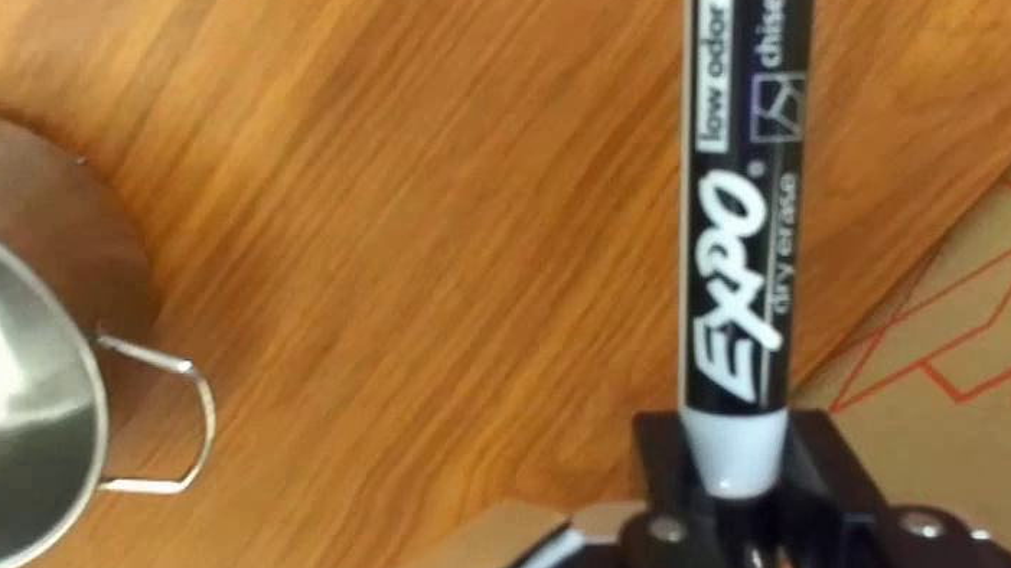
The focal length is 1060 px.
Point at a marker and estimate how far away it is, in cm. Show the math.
Location: (726, 241)
Edges: (682, 168), (802, 171)
Size in the image = sqrt((802 - 682)**2 + (171 - 168)**2) = 120 px
True size ~ 1.6 cm
Distance from the camera = focal length * true size / size in the image = 1060 * 1.6 / 120 = 14.1 cm
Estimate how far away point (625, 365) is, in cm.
30.4
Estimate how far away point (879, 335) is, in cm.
30.6
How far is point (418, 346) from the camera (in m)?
0.29
